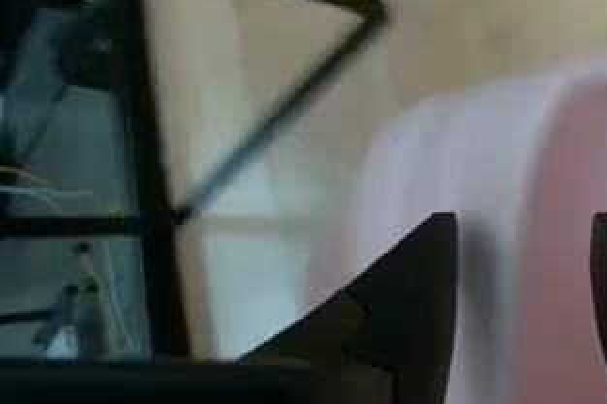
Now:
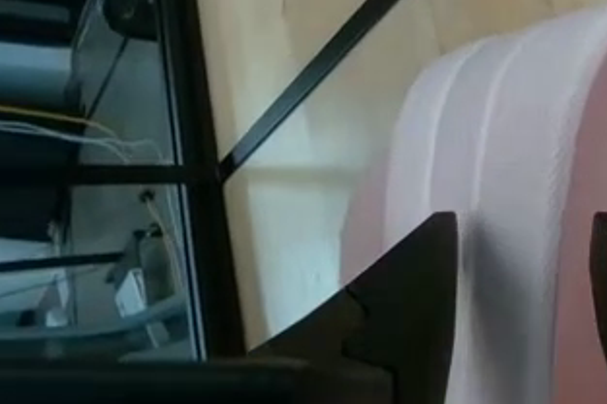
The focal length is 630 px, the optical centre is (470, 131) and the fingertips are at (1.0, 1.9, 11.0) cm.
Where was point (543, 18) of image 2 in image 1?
[498, 75]
